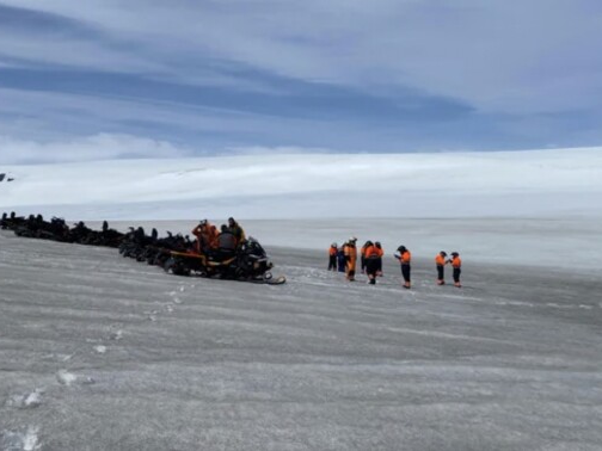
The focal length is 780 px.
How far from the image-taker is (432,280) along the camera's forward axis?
20704mm

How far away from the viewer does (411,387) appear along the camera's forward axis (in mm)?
5469

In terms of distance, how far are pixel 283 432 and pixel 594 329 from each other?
8.81 meters

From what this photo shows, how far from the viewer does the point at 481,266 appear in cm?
2827

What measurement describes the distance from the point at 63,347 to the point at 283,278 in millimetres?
9553

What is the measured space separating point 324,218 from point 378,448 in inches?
1998

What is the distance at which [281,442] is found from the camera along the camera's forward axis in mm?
3958

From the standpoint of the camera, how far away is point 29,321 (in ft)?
19.9

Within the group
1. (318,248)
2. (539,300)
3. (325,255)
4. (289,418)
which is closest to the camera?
(289,418)

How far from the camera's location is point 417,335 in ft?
27.7

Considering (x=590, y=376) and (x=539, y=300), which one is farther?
(x=539, y=300)

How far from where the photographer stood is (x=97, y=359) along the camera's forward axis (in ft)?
16.7

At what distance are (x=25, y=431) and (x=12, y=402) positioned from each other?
38cm

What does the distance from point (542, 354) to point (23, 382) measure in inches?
211

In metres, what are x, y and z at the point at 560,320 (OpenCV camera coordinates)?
(4.20, 1.54, 12.83)

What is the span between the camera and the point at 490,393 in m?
5.61

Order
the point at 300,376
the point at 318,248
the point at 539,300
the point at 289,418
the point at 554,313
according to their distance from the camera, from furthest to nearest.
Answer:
the point at 318,248 > the point at 539,300 > the point at 554,313 > the point at 300,376 > the point at 289,418

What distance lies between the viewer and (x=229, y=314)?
841 centimetres

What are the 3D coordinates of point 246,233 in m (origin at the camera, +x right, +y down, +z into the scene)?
(-3.14, 0.45, 45.17)

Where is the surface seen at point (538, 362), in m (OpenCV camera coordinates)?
(2.20, 1.27, 7.35)

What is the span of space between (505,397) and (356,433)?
170 centimetres

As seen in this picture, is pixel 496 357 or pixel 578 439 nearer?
pixel 578 439

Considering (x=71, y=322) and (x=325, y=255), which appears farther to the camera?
(x=325, y=255)
